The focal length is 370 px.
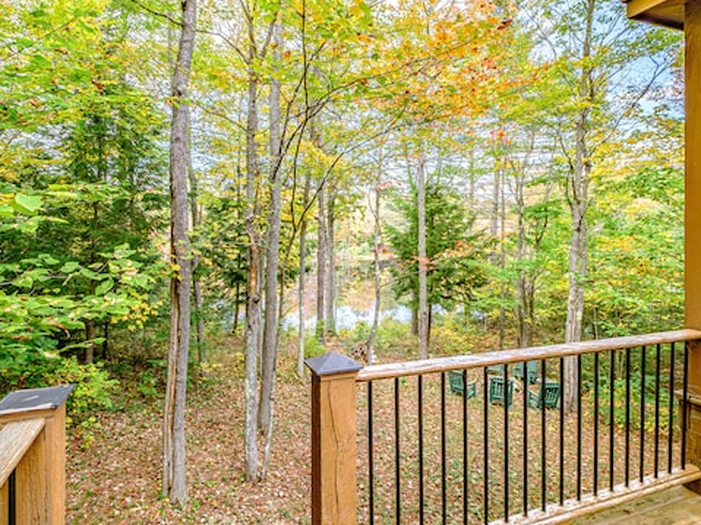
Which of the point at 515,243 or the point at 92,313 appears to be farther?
the point at 515,243

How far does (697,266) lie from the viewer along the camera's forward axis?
7.75 ft

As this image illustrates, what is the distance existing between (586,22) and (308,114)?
5.67 metres

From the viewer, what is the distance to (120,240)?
240 inches

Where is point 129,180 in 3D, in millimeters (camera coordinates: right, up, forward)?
(-3890, 1453, 6396)

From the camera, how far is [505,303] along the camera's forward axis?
10.0 m

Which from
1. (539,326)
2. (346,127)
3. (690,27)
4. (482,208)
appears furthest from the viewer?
(482,208)

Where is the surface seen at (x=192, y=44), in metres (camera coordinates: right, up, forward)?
(-1.83, 2.53, 4.14)

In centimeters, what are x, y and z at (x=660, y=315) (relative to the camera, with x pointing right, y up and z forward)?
(659, -110, 801)

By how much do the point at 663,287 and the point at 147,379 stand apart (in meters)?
9.62

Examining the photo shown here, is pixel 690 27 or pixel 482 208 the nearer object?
pixel 690 27

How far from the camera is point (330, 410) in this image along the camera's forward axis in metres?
1.50

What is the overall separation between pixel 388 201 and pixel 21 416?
12034mm

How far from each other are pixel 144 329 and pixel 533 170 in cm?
1101

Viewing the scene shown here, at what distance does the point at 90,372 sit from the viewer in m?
5.20

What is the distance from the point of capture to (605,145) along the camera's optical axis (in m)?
6.28

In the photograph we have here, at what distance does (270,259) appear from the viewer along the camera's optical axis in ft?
18.1

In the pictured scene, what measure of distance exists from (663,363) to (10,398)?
11.0 m

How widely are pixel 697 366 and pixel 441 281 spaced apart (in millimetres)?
8571

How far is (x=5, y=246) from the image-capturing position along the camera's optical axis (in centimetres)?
554

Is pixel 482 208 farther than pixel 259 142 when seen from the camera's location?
Yes

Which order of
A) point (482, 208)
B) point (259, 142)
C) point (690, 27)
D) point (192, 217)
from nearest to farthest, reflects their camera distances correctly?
1. point (690, 27)
2. point (259, 142)
3. point (192, 217)
4. point (482, 208)

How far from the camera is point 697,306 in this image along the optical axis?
2.39 metres
